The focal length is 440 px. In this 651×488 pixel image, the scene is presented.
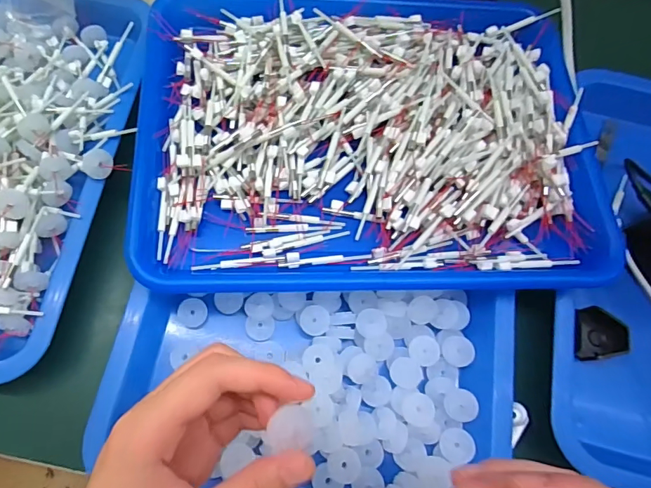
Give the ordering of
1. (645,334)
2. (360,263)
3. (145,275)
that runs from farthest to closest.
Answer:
(645,334), (360,263), (145,275)

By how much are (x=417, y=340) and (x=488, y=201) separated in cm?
11.1

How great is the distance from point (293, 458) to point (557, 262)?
0.240 m

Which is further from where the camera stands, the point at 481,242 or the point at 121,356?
the point at 481,242

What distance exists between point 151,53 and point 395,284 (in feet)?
0.811

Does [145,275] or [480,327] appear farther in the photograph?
[480,327]

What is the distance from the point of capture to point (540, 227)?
33.1cm

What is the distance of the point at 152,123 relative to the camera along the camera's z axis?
29.9cm

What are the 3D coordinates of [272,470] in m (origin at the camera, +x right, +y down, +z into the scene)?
(-0.022, 0.092, 0.176)

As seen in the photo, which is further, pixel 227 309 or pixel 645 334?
pixel 645 334

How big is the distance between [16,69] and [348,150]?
288 mm

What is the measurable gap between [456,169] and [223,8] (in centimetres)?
22.4

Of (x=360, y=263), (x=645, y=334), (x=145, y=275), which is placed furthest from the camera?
(x=645, y=334)

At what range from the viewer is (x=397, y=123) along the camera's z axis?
33.1cm

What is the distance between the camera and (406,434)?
29.6 cm

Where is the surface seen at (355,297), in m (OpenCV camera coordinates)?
(0.021, 0.039, 0.326)

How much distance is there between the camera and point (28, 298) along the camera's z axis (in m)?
0.277

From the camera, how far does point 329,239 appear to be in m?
0.311

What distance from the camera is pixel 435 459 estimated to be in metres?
0.297

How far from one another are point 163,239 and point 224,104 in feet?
0.363

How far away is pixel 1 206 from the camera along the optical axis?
26.3 cm

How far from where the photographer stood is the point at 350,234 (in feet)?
1.033

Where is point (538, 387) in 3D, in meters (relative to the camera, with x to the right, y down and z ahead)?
(0.144, 0.098, 0.317)
